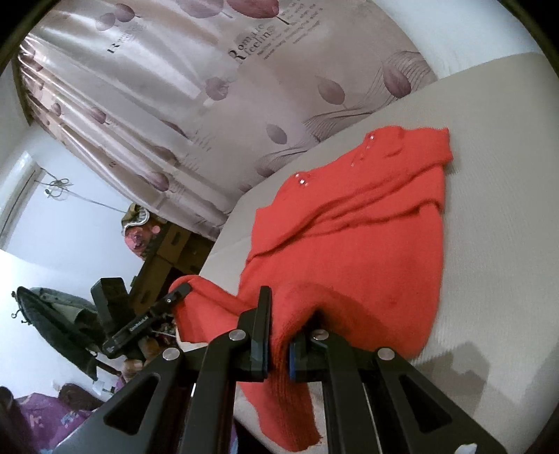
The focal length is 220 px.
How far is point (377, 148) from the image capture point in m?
0.311

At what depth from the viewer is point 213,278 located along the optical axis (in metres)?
0.608

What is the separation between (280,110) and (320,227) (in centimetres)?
37.7

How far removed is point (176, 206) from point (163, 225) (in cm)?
19.5

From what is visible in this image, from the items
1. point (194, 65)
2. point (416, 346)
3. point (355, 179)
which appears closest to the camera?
point (416, 346)

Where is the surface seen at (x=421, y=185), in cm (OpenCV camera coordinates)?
(16.3, -5.7, 20.1)

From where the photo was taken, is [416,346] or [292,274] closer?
[416,346]

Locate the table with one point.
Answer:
(489, 210)

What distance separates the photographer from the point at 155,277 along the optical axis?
3.826 feet

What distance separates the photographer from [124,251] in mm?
1374

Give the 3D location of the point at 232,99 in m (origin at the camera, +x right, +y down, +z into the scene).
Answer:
(-0.129, -0.386, 0.511)

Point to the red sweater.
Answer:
[349, 227]

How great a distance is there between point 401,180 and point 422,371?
0.696 ft

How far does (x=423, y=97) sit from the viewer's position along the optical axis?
280 millimetres

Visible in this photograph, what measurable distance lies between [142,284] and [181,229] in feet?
1.428

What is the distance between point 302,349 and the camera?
75 millimetres

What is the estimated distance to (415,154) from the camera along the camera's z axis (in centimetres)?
22.5

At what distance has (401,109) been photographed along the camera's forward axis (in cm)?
32.1

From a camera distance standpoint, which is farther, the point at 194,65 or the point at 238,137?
the point at 238,137
